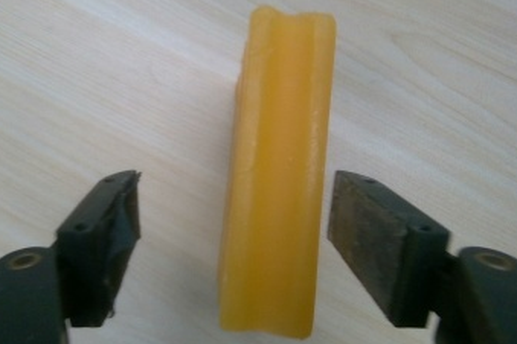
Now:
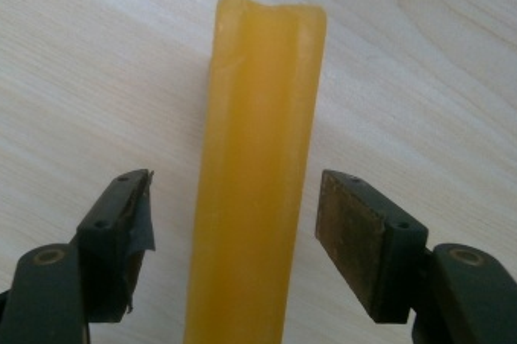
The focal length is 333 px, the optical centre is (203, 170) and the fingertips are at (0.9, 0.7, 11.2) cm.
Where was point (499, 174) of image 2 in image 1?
[504, 181]
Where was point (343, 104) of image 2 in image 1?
[352, 119]
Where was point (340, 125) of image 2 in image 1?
[350, 137]
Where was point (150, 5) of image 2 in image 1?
[185, 42]
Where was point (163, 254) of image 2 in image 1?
[193, 260]
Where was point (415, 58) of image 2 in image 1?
[412, 82]
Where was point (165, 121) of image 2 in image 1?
[197, 135]
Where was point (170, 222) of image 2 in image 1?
[198, 227]
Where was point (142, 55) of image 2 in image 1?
[178, 81]
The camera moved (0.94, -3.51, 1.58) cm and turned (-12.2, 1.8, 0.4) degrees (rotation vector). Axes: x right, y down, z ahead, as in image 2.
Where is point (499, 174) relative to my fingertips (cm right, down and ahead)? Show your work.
Match in image 1: (504, 181)
Lens distortion: small
Corrected for the turn = (504, 181) rotated by (12.2, -1.8, -0.4) degrees = (490, 108)
Parallax in y = 108 - 174 = -66 px
Pixels from centre = 108 - 170 = -62 px
Depth = (focal length × move down - pixels from centre × move ahead) / parallax = (333 × (-3.51) - (-62) × 1.58) / (-66) = (-1168.83 - (-97.96)) / (-66) = -1070.87 / (-66) = 16.2 cm
Right of the camera ≈ 14.6 cm
Down from the camera ≈ 0.2 cm
Offset = (right, down, depth) - fingertips = (14.6, 0.2, 16.2) - (0.9, 0.7, 11.2) = (13.7, -0.5, 5.0) cm
Between the fingers? no
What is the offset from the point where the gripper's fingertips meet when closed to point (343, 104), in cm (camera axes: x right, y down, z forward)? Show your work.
Match in image 1: (352, 119)
Lens distortion: small
Corrected for the turn = (352, 119) rotated by (12.2, -1.8, -0.4) degrees = (347, 43)
Parallax in y = 43 - 104 = -61 px
Pixels from centre = 43 - 170 = -127 px
Depth = (focal length × move down - pixels from centre × move ahead) / parallax = (333 × (-3.51) - (-127) × 1.58) / (-61) = (-1168.83 - (-200.66)) / (-61) = -968.17 / (-61) = 15.9 cm
Right of the camera = (x - centre x) × depth / focal length = (343 - 203) × 15.9 / 333 = 6.7 cm
Down from the camera = (y - centre y) × depth / focal length = (104 - 170) × 15.9 / 333 = -3.2 cm
Offset = (right, down, depth) - fingertips = (6.7, -3.2, 15.9) - (0.9, 0.7, 11.2) = (5.8, -3.9, 4.7) cm
Between the fingers? no
